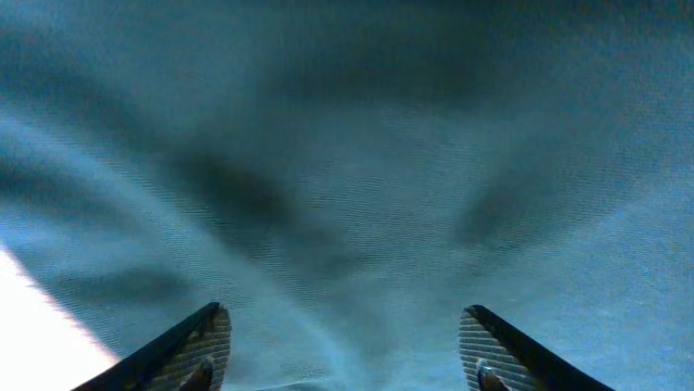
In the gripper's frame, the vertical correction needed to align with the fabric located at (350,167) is 0.037 metres up.
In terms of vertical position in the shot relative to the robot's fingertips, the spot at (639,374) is further down.
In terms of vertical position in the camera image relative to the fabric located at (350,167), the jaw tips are further down.
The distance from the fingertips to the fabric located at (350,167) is 0.042 metres.
